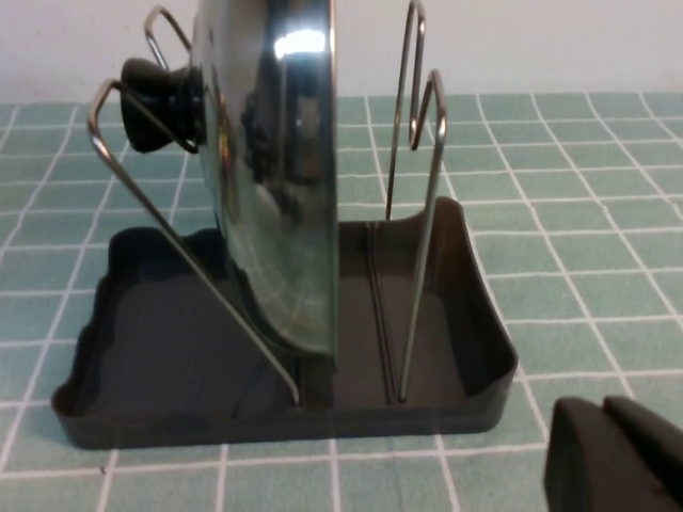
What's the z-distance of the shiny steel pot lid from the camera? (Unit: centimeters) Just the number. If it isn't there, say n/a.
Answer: 22.0
